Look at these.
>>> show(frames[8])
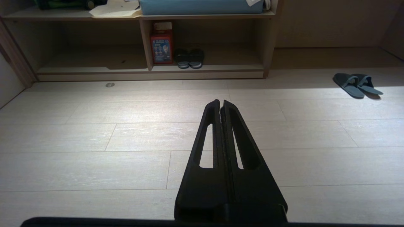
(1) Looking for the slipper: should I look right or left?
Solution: Right.
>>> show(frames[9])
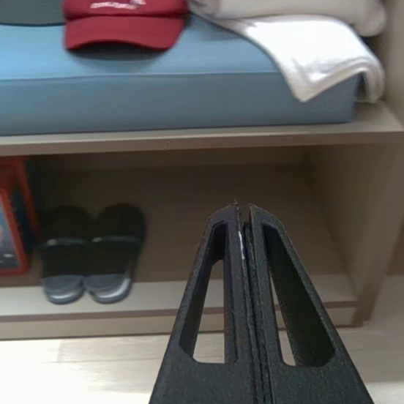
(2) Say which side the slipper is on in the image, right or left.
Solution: Left.
